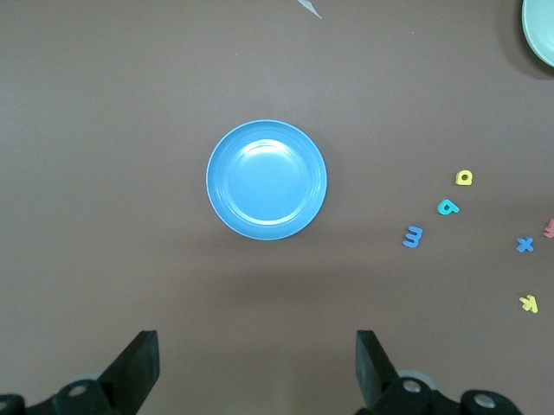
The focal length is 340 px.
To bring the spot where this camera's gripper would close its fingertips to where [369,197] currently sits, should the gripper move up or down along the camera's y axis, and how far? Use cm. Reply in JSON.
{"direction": "up", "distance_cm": 8.6}

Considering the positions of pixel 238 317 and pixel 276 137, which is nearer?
pixel 276 137

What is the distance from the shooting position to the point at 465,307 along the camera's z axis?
0.60 meters

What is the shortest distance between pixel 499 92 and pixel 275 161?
384mm

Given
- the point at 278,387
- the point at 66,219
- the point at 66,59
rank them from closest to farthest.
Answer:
the point at 66,59, the point at 66,219, the point at 278,387

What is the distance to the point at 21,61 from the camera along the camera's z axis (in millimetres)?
549

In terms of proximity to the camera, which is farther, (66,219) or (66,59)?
(66,219)

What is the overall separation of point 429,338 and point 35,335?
2.426 ft

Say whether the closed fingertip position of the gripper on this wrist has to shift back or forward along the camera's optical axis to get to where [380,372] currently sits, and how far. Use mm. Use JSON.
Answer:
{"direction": "back", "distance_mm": 49}

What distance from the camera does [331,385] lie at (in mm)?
633

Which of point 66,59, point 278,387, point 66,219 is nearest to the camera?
point 66,59

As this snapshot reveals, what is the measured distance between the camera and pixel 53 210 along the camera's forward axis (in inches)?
23.18

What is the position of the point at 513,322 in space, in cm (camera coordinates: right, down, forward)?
(42.8, 20.3, 60.8)

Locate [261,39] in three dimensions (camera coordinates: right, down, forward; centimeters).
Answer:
(-2.9, -27.7, 53.7)

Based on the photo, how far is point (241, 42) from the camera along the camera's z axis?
1.768 ft

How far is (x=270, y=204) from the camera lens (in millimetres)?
572

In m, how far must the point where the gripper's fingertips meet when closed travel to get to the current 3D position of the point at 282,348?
0.50

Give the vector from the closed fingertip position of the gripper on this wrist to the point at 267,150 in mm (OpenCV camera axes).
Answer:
(-11, -163, 395)

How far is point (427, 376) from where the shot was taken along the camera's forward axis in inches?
24.66

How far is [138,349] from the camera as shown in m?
0.13

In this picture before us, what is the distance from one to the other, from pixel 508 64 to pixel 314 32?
317 mm

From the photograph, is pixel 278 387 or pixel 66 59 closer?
pixel 66 59

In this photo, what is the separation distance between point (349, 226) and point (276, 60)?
301 mm

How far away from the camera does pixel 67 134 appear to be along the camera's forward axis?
0.57 meters

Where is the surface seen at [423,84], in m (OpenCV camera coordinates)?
(0.235, -0.208, 0.544)

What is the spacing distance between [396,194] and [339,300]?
0.697ft

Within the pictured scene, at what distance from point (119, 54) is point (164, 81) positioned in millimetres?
84
